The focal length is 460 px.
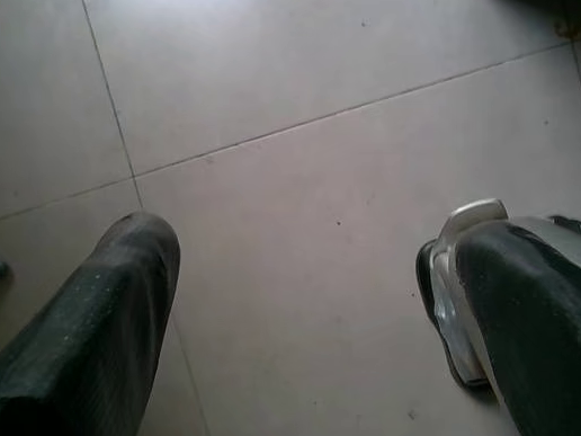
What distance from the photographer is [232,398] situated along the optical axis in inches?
26.00

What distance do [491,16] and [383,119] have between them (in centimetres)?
18.0

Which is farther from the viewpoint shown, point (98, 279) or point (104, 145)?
point (104, 145)

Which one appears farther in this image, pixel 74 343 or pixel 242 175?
pixel 242 175

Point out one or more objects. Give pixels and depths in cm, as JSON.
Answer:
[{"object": "pale floor tiles", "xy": [289, 89], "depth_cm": 61.6}]

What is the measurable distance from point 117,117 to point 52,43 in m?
0.15

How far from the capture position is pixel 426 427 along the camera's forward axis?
0.61m

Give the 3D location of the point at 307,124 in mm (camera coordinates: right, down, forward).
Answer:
(24, -125, 614)

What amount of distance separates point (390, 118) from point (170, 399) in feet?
1.68

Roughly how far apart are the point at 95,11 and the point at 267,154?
32.8 centimetres

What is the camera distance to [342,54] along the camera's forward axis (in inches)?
23.63

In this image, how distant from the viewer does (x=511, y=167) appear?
1.874ft

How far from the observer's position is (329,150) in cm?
61.2

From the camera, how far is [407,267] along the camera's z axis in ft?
1.98

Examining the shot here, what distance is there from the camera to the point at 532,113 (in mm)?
564

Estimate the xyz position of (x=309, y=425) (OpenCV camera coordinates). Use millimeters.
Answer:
(26, 294, 642)

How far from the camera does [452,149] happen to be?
583mm

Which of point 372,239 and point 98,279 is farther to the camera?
point 372,239
